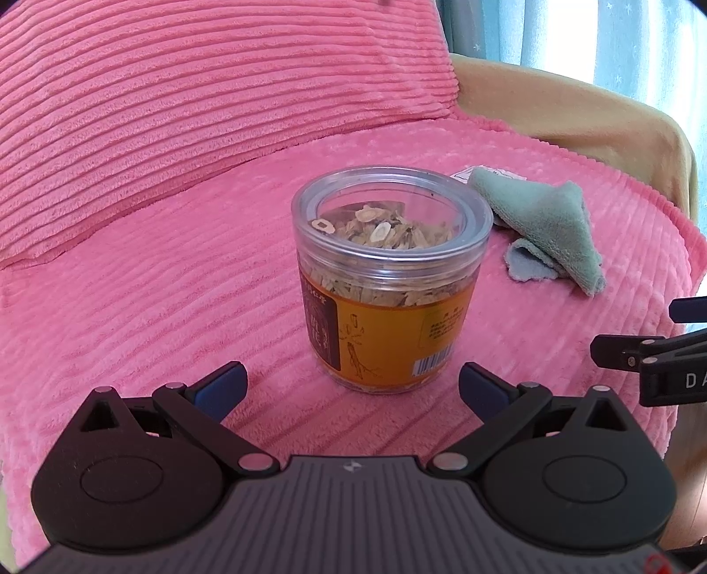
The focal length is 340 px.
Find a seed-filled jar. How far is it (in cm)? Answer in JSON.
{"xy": [376, 224], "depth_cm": 15.6}
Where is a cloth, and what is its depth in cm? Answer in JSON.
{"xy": [551, 218], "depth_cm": 21.7}
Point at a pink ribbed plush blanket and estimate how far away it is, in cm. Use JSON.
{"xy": [190, 284], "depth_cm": 24.1}
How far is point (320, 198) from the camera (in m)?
0.150
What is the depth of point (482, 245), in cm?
12.8
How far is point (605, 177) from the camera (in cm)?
42.0
